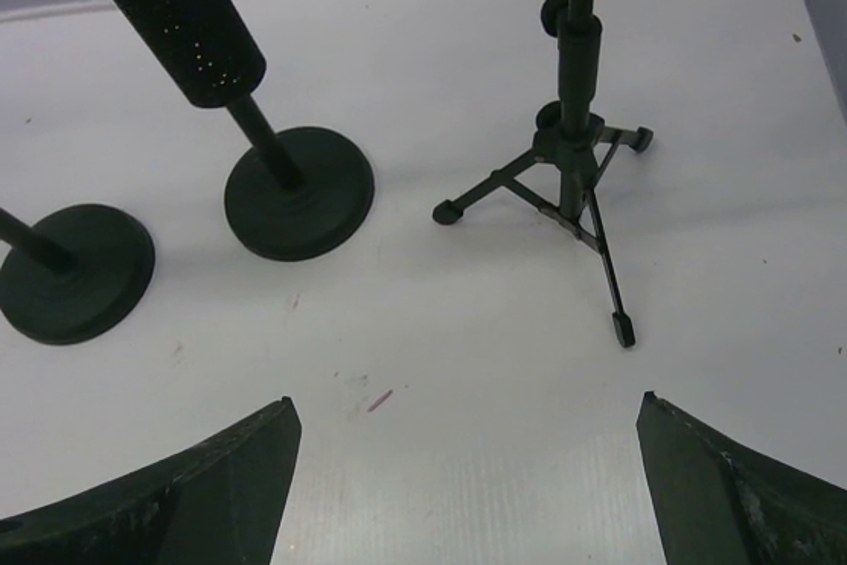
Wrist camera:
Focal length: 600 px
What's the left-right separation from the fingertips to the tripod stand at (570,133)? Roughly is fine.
right by 2 in
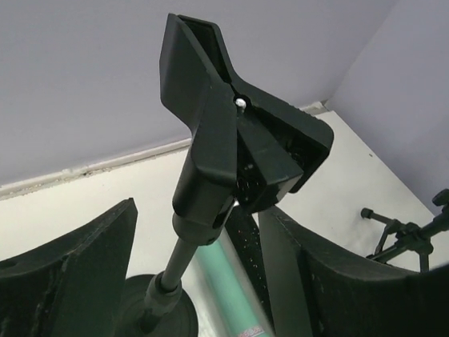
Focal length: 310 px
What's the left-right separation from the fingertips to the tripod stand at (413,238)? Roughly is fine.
right by 10 in
